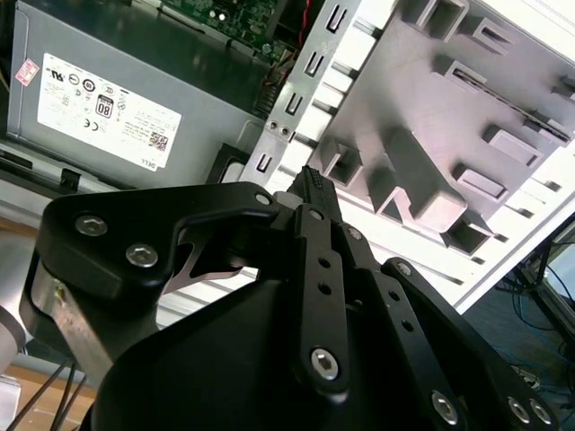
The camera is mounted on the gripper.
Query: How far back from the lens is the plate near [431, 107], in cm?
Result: 34.3 cm
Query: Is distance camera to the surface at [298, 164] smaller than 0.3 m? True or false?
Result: False
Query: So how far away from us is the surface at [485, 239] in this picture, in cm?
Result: 37.9 cm
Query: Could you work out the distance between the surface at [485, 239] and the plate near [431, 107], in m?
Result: 0.154 m
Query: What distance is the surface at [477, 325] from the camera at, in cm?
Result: 165.4 cm
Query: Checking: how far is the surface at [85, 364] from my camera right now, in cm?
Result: 7.3 cm
